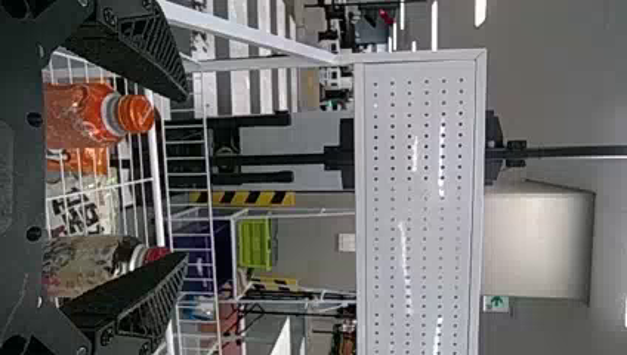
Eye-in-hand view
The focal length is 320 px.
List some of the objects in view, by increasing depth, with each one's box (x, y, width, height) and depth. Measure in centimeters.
orange bottle: [44, 83, 111, 66], 28.7 cm
bottle with red cap: [41, 235, 129, 62], 31.4 cm
white perforated metal panel: [356, 59, 129, 296], 47.3 cm
green plastic crate: [238, 219, 34, 52], 196.4 cm
green exit sign: [484, 296, 26, 18], 296.8 cm

